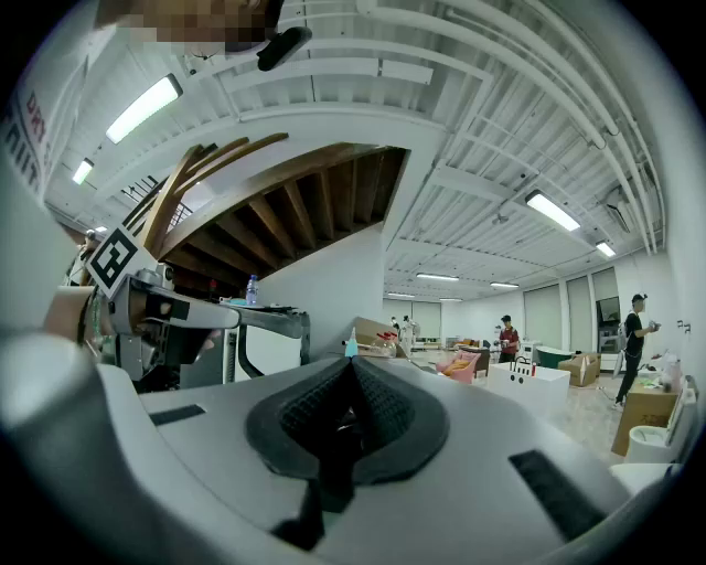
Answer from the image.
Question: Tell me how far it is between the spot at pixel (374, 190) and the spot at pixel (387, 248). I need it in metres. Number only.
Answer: 1.46

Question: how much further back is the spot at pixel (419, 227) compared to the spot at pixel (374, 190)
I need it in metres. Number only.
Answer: 0.95

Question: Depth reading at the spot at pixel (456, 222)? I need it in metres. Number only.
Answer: 2.27

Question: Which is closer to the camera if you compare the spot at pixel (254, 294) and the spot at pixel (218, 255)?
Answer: spot at pixel (254, 294)

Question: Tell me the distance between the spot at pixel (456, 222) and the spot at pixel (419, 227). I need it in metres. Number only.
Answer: 0.58

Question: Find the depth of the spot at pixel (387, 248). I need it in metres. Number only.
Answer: 2.97

